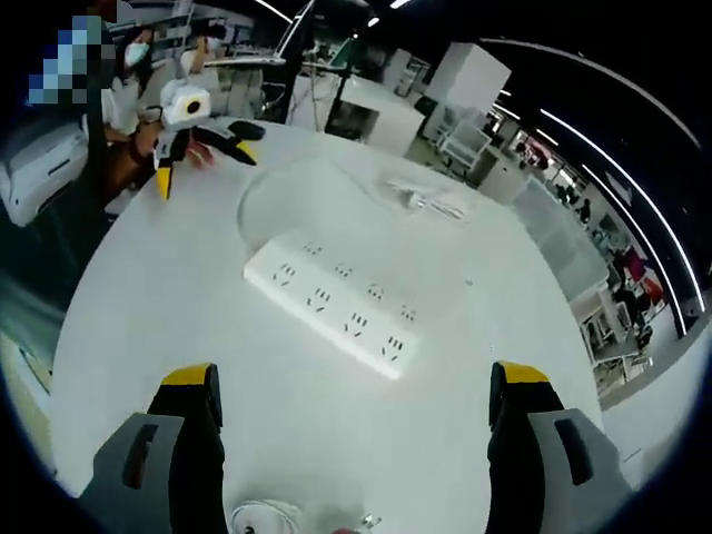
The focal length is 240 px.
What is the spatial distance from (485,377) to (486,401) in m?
0.036

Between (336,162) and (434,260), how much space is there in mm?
310

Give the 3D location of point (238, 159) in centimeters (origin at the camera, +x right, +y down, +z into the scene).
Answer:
(-19.2, -17.6, 32.5)

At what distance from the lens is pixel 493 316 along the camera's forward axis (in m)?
0.356

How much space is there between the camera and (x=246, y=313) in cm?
22.2

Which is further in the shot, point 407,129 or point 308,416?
point 407,129

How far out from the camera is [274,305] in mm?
240

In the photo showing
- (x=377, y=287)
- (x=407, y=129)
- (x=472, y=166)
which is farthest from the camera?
(x=472, y=166)

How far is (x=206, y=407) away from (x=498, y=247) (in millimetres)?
653

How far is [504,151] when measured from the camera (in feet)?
10.174

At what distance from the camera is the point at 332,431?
177mm

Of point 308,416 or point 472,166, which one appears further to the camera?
point 472,166

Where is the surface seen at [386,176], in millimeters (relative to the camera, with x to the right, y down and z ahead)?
(77, -221, 544)

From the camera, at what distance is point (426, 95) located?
11.767 feet

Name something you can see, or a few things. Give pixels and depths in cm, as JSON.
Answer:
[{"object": "smooth white round tabletop", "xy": [167, 300], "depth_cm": 19.1}, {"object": "small white charger", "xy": [424, 201], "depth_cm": 46.6}]

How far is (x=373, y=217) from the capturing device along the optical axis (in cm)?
40.6

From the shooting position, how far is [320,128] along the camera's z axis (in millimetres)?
1710

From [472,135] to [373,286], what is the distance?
9.343ft
